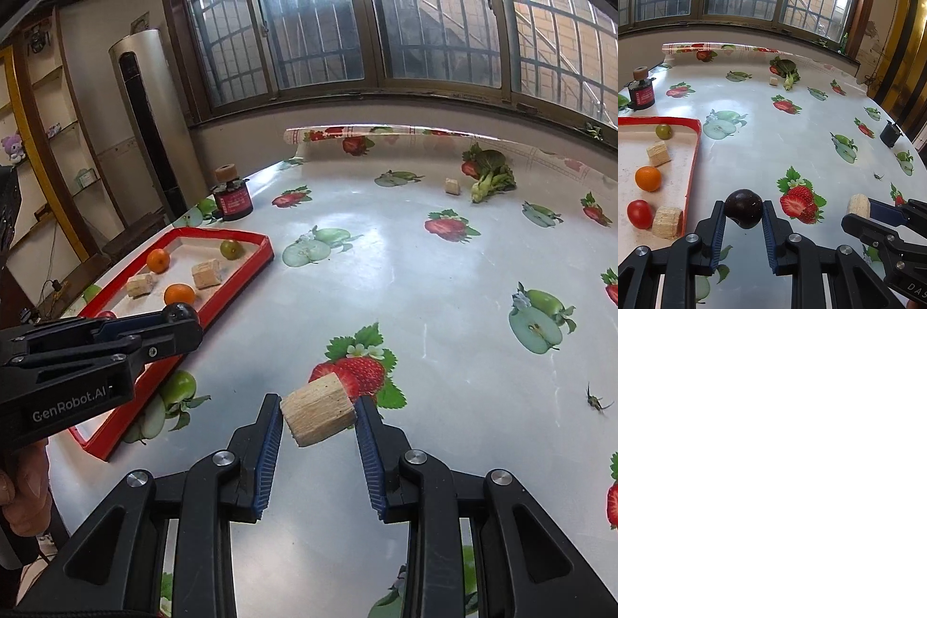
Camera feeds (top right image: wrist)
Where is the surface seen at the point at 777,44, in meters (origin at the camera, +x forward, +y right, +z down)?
(1.118, 0.078, -0.840)

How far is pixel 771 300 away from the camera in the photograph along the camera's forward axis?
132 millimetres

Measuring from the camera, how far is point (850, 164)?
1.066 ft

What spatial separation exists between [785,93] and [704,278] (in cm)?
46.6

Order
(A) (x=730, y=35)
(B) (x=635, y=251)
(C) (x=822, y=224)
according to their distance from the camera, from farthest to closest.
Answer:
(A) (x=730, y=35) → (C) (x=822, y=224) → (B) (x=635, y=251)

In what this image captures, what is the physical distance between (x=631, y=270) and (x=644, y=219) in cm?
11.8

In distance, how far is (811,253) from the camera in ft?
0.226

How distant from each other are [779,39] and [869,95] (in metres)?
0.954

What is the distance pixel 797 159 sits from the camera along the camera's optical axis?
0.289 meters

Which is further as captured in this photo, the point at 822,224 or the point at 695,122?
the point at 695,122

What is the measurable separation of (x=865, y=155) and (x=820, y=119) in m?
0.144

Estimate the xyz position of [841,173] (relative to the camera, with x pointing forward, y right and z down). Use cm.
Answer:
(29.8, 12.9, 3.4)

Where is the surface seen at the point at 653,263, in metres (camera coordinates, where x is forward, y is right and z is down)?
(0.053, -0.053, 0.052)

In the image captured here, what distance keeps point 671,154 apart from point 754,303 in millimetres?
230

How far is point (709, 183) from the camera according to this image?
0.213 meters

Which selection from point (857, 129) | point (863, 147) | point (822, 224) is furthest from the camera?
point (857, 129)

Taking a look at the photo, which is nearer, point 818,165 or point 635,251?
point 635,251

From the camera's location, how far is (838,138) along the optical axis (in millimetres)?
378

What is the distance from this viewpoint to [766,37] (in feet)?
3.514

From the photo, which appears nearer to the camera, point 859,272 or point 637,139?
point 859,272

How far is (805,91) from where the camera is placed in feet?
1.706

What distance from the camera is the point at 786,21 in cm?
112.7

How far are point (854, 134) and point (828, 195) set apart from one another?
24.3 centimetres
